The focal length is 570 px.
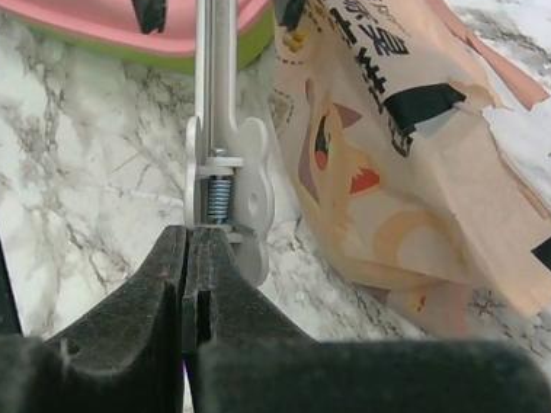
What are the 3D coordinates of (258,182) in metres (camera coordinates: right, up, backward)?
(-0.005, 0.007, -0.156)

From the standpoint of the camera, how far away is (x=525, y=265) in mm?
246

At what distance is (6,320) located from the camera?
18.32 inches

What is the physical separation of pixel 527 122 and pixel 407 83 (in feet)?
0.683

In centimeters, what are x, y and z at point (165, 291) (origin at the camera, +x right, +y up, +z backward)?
(-1.9, -1.4, -9.7)

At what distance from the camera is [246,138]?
0.162m

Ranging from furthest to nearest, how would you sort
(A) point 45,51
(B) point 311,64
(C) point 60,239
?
1. (A) point 45,51
2. (C) point 60,239
3. (B) point 311,64

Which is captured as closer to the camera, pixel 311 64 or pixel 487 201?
pixel 487 201

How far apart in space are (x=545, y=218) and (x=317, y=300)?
0.198 metres

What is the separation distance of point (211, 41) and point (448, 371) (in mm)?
149

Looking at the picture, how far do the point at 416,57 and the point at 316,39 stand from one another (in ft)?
0.270

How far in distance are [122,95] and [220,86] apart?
1.288ft

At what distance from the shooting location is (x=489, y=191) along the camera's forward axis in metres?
0.249

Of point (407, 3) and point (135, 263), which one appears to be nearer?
point (407, 3)

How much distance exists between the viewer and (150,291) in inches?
3.81

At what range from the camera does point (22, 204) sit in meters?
0.510

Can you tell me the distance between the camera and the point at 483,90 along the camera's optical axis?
1.012 feet

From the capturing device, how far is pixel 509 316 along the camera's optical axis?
38.8 centimetres

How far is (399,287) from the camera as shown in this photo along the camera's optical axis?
359 mm

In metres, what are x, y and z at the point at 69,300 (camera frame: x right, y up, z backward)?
(-0.169, -0.077, -0.461)

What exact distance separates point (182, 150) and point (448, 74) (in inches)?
10.56

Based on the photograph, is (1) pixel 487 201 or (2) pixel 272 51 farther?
(2) pixel 272 51

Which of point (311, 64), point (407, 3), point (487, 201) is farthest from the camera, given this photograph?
point (311, 64)
